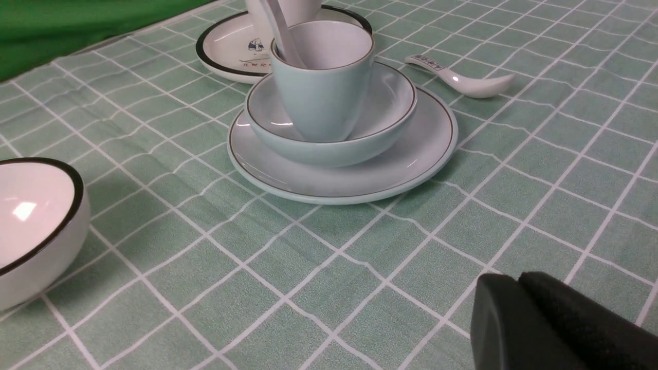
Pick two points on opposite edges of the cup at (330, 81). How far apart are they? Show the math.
Real size ≈ 6.6 cm
Endpoints: (274, 81), (369, 81)
Size in the image = 369 - 274 = 95 px
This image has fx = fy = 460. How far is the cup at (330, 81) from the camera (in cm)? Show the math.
Depth = focal length * real size / size in the image = 460 * 6.6 / 95 = 32.0 cm
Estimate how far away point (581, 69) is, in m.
0.46
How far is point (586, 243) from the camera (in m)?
0.29
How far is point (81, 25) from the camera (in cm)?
55.5
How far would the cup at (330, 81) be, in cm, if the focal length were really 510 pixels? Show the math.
Depth = focal length * real size / size in the image = 510 * 6.6 / 95 = 35.4 cm
